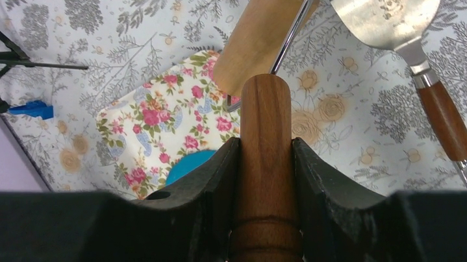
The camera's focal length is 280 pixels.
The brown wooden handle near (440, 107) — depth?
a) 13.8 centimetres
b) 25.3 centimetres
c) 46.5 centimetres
b)
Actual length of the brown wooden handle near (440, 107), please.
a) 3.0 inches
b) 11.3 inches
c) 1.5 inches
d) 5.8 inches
a)
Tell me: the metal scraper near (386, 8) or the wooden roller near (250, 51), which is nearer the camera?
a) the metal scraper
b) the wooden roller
b)
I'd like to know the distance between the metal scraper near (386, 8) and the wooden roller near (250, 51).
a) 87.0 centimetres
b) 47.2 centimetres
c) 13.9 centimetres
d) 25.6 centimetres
c)
